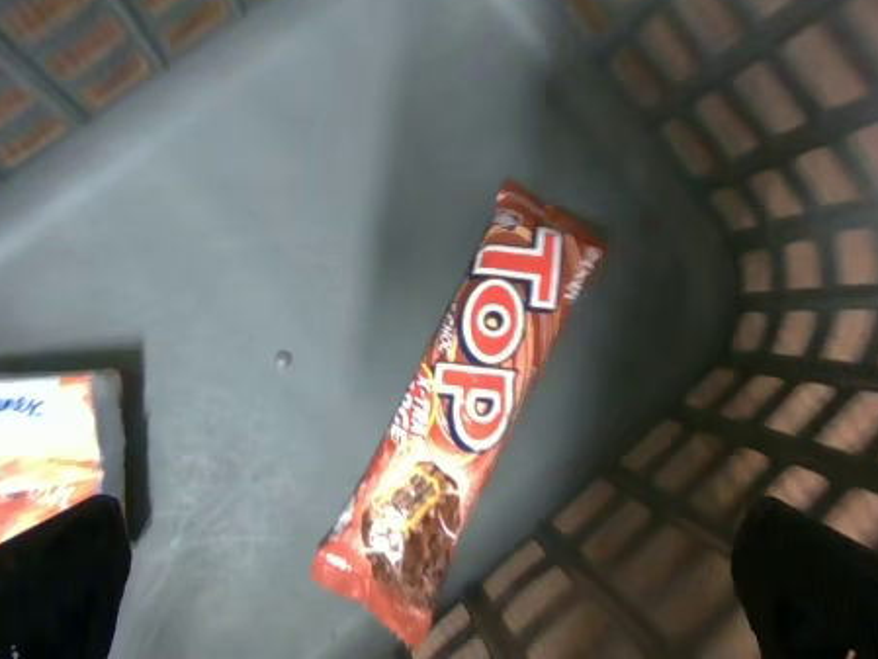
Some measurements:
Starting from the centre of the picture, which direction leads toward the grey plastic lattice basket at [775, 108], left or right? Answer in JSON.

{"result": "right"}

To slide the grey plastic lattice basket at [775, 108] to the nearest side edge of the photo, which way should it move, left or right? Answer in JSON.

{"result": "right"}

